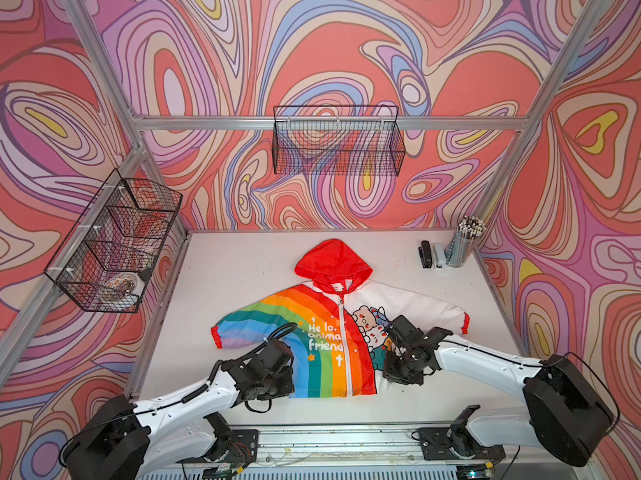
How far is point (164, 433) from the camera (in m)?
0.457
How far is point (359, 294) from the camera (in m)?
1.021
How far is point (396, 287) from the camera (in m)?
1.046
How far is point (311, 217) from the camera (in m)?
1.222
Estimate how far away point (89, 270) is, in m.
0.710
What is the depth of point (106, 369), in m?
0.818
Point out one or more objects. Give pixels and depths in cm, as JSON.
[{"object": "metal cup of pencils", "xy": [458, 248], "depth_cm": 104.7}, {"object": "round item in left basket", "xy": [125, 287], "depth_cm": 72.0}, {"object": "black stapler", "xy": [424, 250], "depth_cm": 111.4}]
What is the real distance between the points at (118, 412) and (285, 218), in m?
0.892
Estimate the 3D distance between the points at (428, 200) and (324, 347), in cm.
69.1
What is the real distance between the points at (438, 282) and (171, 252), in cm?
102.0
